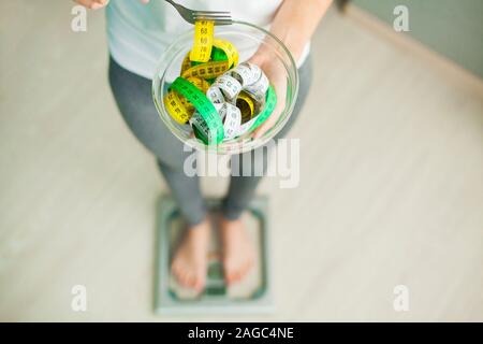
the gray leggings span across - 0.3 m
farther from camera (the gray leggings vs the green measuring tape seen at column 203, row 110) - the gray leggings
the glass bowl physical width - 0.2 m
